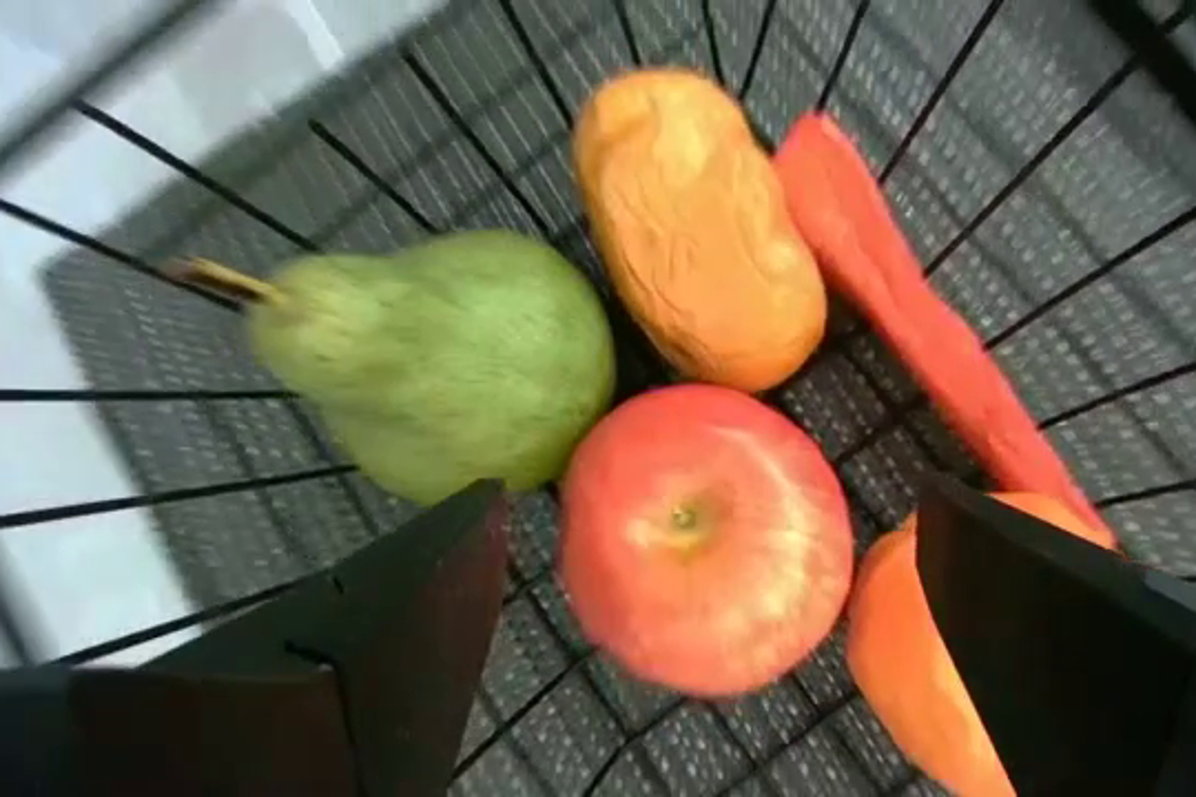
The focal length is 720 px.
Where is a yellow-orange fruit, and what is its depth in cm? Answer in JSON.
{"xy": [696, 222], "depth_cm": 17.3}
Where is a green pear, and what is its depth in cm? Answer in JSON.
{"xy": [432, 364], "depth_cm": 15.9}
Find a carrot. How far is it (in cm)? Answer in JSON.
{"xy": [906, 333], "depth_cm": 19.3}
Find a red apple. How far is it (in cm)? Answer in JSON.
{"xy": [707, 539], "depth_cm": 15.6}
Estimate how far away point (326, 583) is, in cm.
7.1
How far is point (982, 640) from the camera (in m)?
0.087
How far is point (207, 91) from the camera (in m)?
0.272
